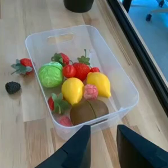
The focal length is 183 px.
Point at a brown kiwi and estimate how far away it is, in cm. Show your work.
Pixel: (88, 110)
Edge pixels: (70, 116), (105, 103)
Size in pixels = sqrt((105 - 70)^2 + (116 - 103)^2) = 37 px
True size: about 6.4 cm
Distance from the camera = focal length * true size / size in pixels = 183 * 6.4 / 37 = 31.7 cm
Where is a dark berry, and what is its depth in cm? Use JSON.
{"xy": [13, 87], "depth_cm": 33.6}
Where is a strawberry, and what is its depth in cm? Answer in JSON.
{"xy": [23, 66], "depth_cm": 35.3}
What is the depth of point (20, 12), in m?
0.473
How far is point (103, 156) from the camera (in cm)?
30.7
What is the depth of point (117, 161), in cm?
30.5
